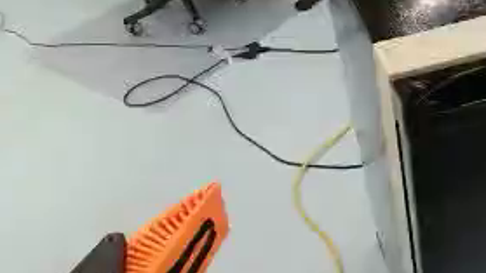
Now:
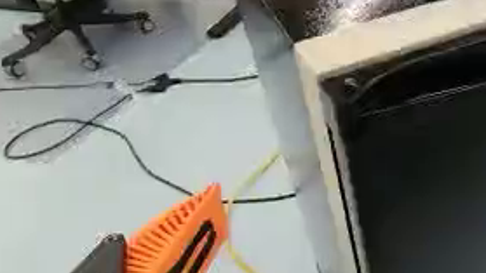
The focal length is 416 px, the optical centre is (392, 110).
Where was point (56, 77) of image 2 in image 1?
[167, 37]
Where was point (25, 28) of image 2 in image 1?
out of view
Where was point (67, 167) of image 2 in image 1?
[171, 119]
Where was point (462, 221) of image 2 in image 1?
out of view
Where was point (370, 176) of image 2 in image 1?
[431, 166]
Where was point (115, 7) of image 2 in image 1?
out of view
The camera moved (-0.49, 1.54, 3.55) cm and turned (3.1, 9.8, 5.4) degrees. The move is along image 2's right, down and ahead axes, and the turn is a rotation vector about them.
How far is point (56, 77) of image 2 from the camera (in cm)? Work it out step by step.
Match in image 1: (167, 37)
Lens distortion: small
With the camera's turn undone = (167, 37) rotated by (-3.1, -9.8, -5.4) degrees = (61, 80)
Parallax in x = 61 - 56 = 5 px, too small to triangulate
Depth by eye ≈ 181.3 cm
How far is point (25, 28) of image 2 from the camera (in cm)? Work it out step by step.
Match in image 1: out of view, so can't triangulate
Depth by eye ≈ 203.8 cm
